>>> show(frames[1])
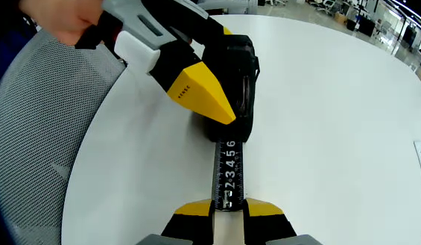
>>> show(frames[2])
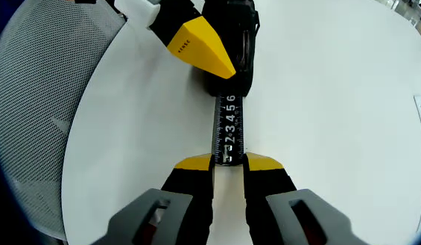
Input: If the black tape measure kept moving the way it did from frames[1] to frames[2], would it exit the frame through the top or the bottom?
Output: the top
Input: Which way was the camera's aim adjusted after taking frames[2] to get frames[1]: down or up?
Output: up
